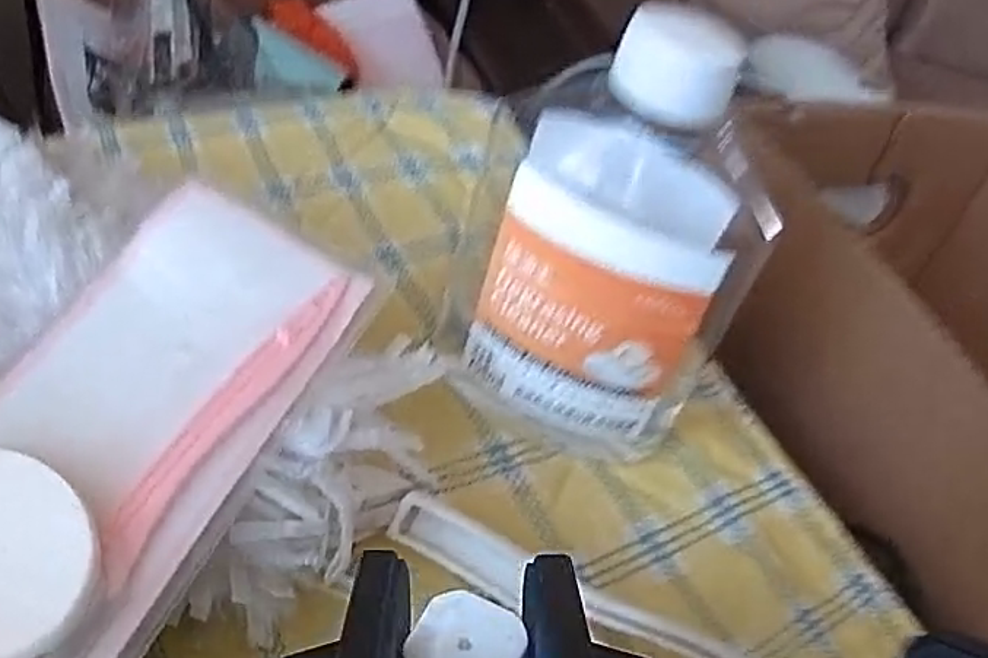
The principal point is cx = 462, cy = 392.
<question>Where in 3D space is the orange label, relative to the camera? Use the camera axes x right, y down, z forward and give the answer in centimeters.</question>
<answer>(4.1, -0.6, 23.6)</answer>
